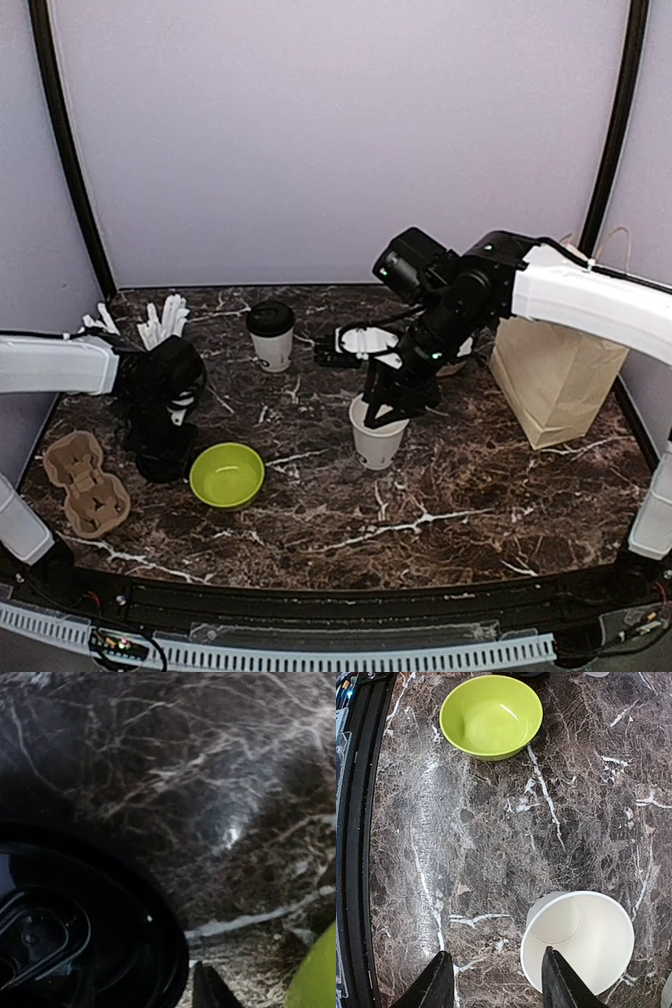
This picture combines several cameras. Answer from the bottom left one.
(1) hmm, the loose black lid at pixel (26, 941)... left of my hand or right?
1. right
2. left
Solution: 2. left
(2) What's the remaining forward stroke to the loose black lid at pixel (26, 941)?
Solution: 0.3 in.
